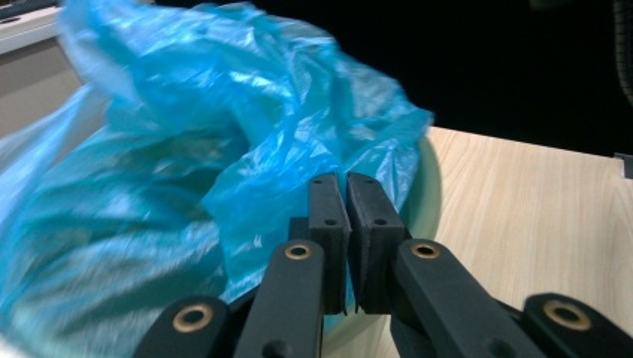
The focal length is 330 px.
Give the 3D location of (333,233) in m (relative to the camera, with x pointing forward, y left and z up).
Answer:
(0.081, -0.004, -0.013)

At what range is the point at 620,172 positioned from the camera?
1.367 ft

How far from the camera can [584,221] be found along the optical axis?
1.197 feet

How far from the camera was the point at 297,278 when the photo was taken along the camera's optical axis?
0.064 meters

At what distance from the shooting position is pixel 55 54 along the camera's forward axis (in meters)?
1.231

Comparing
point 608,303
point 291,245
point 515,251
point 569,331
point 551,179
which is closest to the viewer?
point 569,331

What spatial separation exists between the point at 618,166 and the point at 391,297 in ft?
1.688

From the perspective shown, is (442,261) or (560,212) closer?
(442,261)

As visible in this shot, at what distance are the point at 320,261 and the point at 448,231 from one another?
0.343 metres

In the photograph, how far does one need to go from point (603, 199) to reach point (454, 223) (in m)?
0.184

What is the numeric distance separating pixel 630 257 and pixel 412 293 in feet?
1.318

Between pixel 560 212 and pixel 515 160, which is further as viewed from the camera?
pixel 515 160

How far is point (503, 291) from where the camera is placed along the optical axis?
1.028 feet

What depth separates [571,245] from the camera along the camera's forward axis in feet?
1.129

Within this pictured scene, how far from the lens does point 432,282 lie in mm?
62

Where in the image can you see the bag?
[226,149]

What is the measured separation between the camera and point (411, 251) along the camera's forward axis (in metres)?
0.073

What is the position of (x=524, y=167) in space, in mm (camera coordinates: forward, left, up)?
(441, -286, 16)
